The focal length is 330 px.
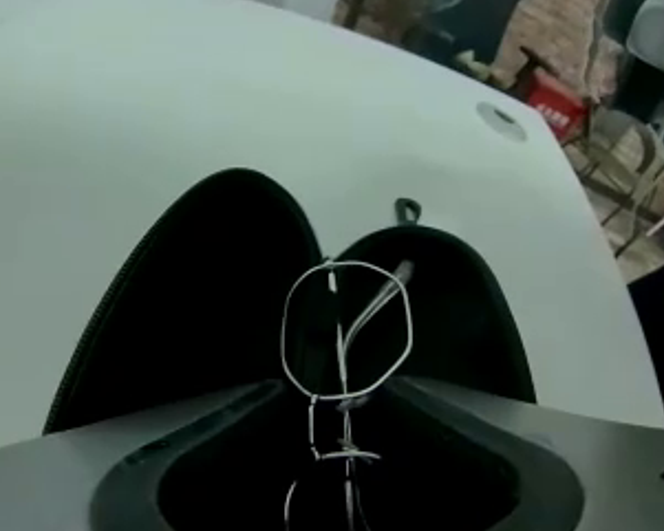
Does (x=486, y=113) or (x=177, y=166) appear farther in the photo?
(x=486, y=113)

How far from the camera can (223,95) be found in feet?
0.656

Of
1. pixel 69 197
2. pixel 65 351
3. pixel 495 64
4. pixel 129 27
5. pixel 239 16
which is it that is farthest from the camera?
pixel 495 64

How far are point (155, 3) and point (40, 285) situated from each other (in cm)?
31.9

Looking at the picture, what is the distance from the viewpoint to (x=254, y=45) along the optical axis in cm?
24.8

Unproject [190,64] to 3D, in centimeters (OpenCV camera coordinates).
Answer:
(-10.7, -14.9, 21.1)

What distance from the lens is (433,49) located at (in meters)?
1.019

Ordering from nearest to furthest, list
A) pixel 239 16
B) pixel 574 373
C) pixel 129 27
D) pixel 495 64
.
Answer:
1. pixel 574 373
2. pixel 129 27
3. pixel 239 16
4. pixel 495 64

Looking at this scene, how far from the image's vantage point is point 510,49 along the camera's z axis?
1195 millimetres

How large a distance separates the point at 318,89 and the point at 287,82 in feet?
0.080

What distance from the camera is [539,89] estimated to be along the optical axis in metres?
1.229

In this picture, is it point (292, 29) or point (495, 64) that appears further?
point (495, 64)

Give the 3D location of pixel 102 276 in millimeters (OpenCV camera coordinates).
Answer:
(-94, 7, 122)

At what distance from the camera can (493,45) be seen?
1.096 meters

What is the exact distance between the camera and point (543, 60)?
1.100 metres

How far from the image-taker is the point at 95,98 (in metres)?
0.169

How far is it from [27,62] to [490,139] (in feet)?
1.258

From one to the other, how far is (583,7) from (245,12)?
1.691 meters

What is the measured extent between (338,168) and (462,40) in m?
1.306

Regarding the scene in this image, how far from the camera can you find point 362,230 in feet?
0.564

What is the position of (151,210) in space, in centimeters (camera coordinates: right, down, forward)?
(-8.5, -2.4, 14.4)

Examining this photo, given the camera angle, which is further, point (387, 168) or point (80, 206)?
point (387, 168)

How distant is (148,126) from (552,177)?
12.55 inches
